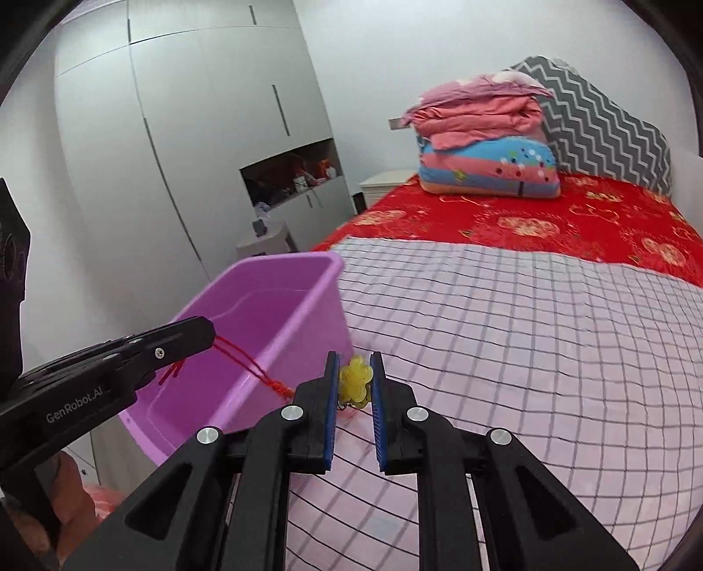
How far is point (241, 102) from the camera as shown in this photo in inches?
53.37

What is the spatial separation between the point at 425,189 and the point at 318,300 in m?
1.033

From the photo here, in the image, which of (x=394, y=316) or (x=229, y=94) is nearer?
(x=394, y=316)

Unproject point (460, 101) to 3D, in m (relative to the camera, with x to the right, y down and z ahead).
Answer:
(0.448, -0.827, 0.840)

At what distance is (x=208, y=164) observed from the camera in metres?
1.334

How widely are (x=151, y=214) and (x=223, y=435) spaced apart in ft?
5.297

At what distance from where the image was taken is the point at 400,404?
0.086 m

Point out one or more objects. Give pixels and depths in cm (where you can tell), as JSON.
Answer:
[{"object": "cord", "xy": [278, 388]}, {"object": "white wardrobe", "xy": [185, 132], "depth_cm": 114.0}, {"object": "purple bin", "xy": [281, 303], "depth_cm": 49.8}, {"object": "small yellow flower charm", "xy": [355, 381], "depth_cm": 11.2}]

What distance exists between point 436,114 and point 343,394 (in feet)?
3.913

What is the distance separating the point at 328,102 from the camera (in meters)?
1.901

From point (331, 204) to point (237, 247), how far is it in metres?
1.135

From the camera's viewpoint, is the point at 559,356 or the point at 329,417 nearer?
the point at 329,417

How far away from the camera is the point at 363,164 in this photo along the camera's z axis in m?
2.173

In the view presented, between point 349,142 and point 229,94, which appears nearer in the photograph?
point 229,94

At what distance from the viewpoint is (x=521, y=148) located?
2.557 feet

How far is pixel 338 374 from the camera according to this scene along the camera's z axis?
0.353 ft

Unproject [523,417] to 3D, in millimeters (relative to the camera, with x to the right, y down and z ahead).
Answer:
(236, 163, 295)

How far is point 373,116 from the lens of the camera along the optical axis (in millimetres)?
1818
